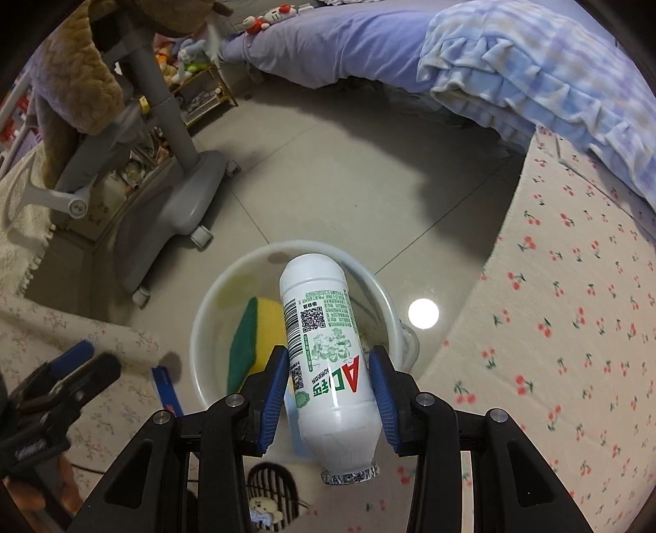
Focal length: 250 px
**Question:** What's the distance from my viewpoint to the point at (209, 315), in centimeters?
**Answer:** It's about 22.1 cm away.

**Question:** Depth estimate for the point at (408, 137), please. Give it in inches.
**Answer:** Depth: 25.3 in.

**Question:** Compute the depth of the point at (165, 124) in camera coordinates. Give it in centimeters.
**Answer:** It's about 51.3 cm away.

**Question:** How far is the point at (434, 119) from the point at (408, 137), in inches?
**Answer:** It comes to 5.1 in.

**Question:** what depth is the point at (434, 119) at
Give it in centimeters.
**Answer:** 62.6 cm, roughly.

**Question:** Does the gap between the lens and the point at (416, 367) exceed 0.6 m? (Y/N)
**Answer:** N

